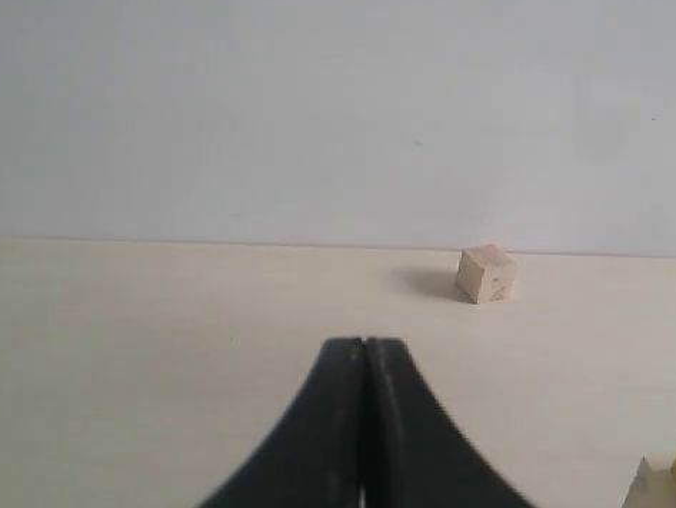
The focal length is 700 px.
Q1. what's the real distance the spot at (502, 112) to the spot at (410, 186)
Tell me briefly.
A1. Close to 4.6 inches.

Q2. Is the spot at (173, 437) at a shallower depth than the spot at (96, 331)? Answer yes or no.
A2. Yes

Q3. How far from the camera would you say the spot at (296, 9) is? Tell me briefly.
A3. Roughly 23.9 inches.

